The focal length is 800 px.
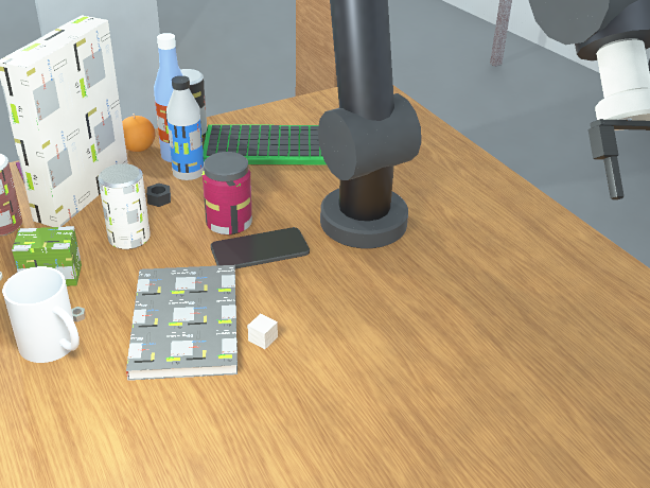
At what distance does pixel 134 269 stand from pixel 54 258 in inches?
4.78

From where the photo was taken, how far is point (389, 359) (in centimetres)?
106.4

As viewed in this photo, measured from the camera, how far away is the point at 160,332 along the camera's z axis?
1066 millimetres

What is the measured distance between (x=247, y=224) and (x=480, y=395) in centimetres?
46.7

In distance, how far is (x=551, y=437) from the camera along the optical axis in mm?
968

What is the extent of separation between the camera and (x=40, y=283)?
105.4 cm

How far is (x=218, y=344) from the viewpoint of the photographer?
1.052m

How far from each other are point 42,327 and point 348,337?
401 millimetres

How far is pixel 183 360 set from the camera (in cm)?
102.6

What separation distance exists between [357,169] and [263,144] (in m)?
0.362

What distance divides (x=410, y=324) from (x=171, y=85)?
0.596m

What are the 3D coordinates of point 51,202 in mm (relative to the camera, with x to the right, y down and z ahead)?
(-434, -66, 1246)

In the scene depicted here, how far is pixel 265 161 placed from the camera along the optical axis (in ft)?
4.736

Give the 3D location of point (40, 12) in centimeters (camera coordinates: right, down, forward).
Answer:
(-92.2, -75.2, 253.3)

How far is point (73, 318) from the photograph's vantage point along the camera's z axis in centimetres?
110.1

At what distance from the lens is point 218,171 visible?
1208 millimetres

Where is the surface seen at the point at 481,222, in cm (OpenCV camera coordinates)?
(25.7, -3.6, 132.0)
